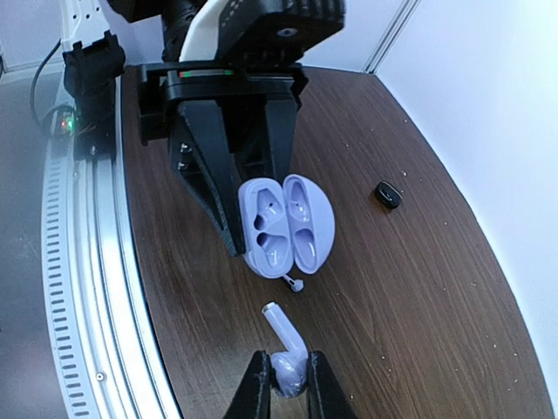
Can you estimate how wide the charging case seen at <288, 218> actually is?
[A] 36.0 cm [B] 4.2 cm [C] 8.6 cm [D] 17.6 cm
[B]
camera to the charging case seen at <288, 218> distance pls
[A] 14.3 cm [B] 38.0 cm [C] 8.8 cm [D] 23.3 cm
[A]
